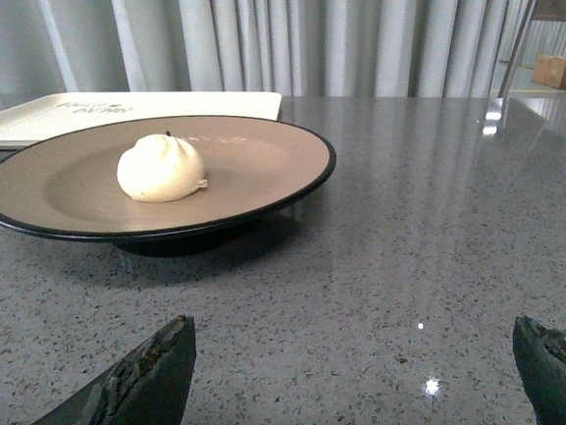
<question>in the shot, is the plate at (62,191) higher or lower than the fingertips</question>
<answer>higher</answer>
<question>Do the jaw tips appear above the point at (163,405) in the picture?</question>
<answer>yes</answer>
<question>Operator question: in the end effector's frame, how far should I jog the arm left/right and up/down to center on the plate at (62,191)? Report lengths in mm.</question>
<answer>left by 180, down by 34</answer>
